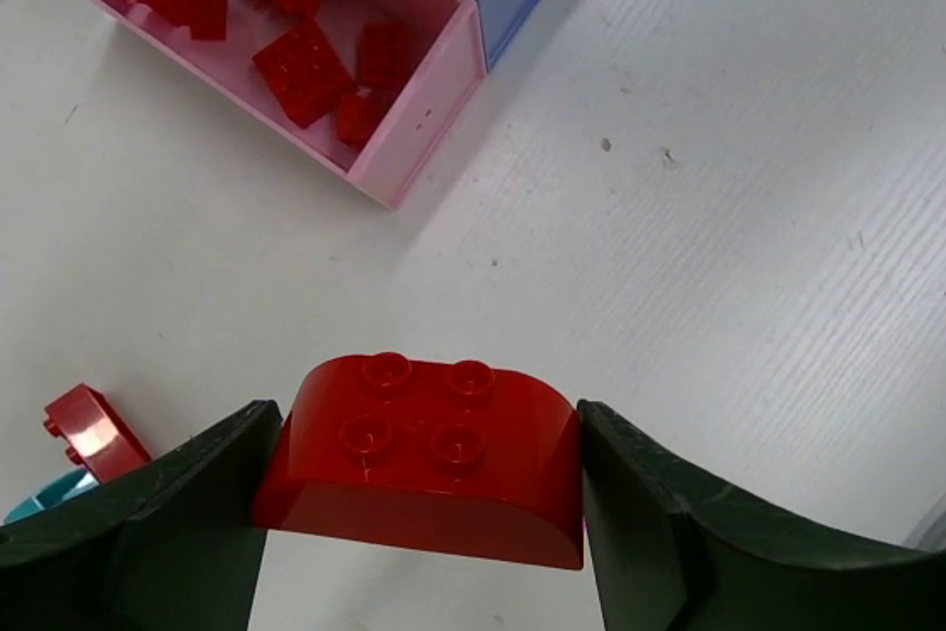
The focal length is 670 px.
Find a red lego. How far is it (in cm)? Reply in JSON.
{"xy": [455, 460], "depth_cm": 10.6}
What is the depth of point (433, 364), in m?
0.124
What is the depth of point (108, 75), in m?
0.313
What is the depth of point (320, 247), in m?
0.306
